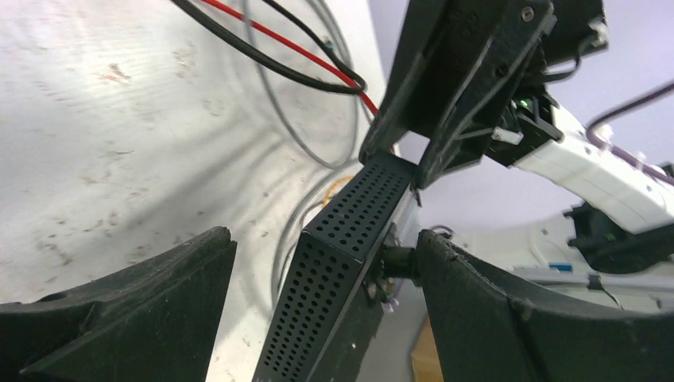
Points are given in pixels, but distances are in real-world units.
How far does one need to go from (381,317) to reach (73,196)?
58.4cm

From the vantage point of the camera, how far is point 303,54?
18.28 inches

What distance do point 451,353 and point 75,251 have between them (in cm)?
23.9

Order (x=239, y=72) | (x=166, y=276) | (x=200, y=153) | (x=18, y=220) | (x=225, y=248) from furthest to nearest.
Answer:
(x=239, y=72) > (x=200, y=153) > (x=18, y=220) > (x=225, y=248) > (x=166, y=276)

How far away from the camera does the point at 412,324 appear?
0.862 metres

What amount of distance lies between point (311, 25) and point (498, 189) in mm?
587

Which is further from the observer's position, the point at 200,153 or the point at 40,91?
the point at 200,153

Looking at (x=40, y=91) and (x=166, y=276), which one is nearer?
(x=166, y=276)

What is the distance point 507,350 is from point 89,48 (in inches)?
11.71

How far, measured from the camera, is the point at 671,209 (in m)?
0.360

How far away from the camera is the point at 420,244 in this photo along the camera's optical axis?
0.142 meters

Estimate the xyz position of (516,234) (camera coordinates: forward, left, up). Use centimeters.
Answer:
(51.4, -27.2, -5.9)

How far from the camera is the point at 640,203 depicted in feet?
1.181

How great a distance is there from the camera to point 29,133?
0.206 meters

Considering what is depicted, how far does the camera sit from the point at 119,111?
0.832ft

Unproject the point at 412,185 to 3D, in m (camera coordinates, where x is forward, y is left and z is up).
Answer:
(0.185, -0.041, 0.005)

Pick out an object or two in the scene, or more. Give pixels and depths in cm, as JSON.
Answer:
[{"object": "switch", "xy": [342, 239], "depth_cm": 13.2}]

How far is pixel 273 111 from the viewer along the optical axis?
41.4cm
